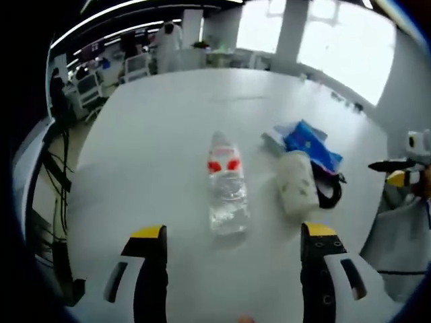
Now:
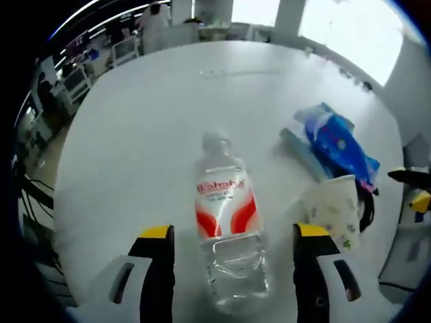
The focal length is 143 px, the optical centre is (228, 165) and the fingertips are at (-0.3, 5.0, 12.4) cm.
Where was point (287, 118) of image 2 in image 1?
[271, 130]
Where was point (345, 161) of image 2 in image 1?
[311, 156]
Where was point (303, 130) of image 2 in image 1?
[281, 138]
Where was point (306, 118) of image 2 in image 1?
[285, 130]
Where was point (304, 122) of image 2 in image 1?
[282, 132]
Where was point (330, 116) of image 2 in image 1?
[298, 124]
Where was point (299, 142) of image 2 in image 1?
[276, 145]
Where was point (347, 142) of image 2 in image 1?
[313, 142]
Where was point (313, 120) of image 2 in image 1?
[289, 130]
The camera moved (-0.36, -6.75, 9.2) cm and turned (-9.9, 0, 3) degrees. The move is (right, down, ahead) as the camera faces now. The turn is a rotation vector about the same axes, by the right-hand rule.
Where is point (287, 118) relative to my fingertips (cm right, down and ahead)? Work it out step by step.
In image 1: (271, 130)
Lens distortion: too large to triangulate
Estimated depth: about 24.2 cm
Right of the camera: about 10.9 cm
Down from the camera: about -8.9 cm
From the fingertips = (right, down, depth) - fingertips = (10.9, -8.9, 24.2) - (-0.3, 5.0, 12.4) = (11.2, -13.9, 11.8) cm
Would the fingertips close on that exact spot? no
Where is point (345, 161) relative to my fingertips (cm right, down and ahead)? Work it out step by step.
In image 1: (311, 156)
Lens distortion: too large to triangulate
Estimated depth: about 15.3 cm
Right of the camera: about 16.6 cm
Down from the camera: about -0.6 cm
From the fingertips = (right, down, depth) - fingertips = (16.6, -0.6, 15.3) - (-0.3, 5.0, 12.4) = (16.9, -5.6, 2.9) cm
Would the fingertips close on that exact spot? no
